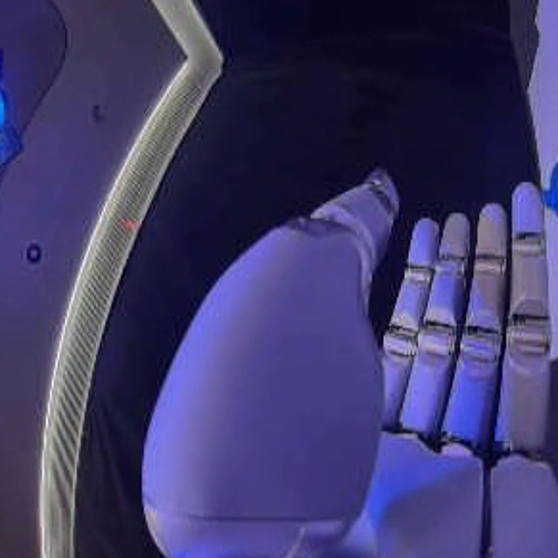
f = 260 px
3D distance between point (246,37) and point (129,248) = 4 ft
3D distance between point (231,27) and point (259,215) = 4 ft
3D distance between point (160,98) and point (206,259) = 3 ft
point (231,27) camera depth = 4 ft
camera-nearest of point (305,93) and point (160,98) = point (305,93)
